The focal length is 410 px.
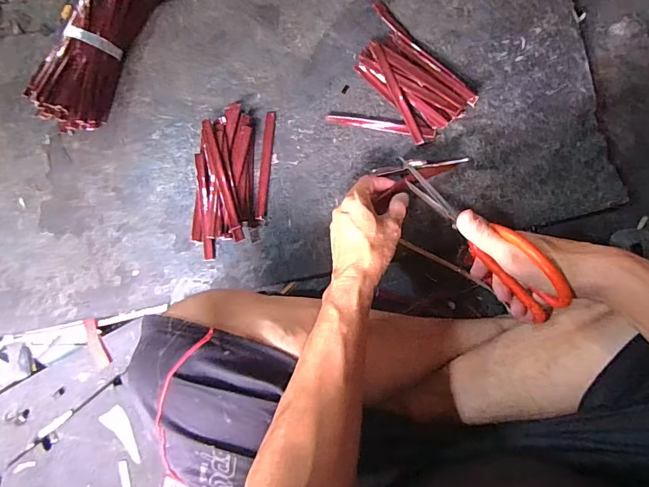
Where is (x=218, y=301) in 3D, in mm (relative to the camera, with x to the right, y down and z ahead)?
(-102, 54, 404)

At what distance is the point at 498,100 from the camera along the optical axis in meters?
0.507

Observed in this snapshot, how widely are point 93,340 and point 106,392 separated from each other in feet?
0.235

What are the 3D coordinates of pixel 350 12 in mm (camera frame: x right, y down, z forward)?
(36, -313, 527)

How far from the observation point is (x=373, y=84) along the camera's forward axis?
1.745 feet

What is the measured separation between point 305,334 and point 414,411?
0.158m

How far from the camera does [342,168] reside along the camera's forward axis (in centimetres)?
53.9

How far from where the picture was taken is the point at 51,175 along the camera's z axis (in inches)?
23.15

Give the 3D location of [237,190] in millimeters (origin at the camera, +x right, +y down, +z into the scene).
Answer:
(-114, -72, 536)

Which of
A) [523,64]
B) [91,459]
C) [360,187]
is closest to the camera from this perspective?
[360,187]

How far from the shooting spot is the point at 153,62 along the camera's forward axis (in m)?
0.565

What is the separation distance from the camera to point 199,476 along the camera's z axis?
0.371 m

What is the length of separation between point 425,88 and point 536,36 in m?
0.155

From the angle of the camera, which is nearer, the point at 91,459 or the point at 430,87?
the point at 430,87

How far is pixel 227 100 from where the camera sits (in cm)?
55.1

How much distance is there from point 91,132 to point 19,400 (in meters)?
0.389

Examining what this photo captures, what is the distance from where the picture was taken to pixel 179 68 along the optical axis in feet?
1.829

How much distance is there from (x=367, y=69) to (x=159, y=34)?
0.298m

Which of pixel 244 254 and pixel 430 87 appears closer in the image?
pixel 430 87

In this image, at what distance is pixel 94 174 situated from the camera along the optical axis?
1.905 feet

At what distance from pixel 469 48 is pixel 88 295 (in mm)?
614

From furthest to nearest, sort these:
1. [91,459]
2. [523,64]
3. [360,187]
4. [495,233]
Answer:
[91,459], [523,64], [360,187], [495,233]

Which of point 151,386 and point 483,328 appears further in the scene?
point 483,328
